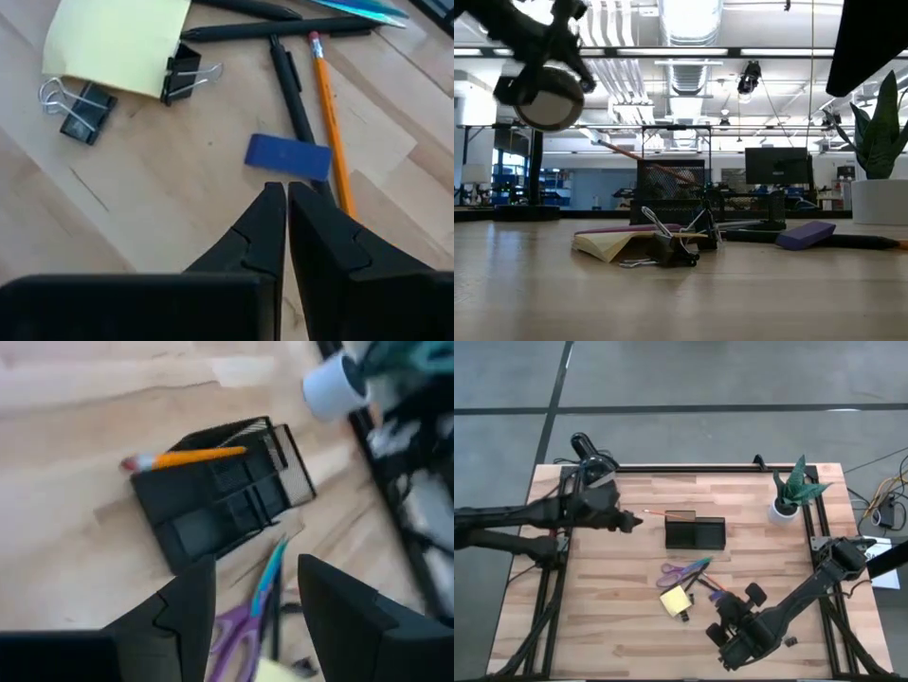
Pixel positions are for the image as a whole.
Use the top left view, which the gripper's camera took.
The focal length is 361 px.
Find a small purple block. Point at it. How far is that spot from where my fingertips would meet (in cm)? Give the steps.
Where the fingertips would meet: pixel (293, 203), depth ≈ 10.9 cm
Small purple block: pixel (288, 156), depth ≈ 21.5 cm
Ahead = object depth - fingertip depth = 21.5 - 10.9 = 10.6 cm
Right of the fingertips ≈ 0.7 cm
Down from the fingertips ≈ -1.0 cm
Straight-line distance = sqrt(ahead^2 + right^2 + down^2) = sqrt(10.6^2 + 0.7^2 + (-1.0)^2) = 10.7 cm
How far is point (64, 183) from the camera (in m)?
0.21
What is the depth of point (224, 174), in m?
0.22
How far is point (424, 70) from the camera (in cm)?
25.6
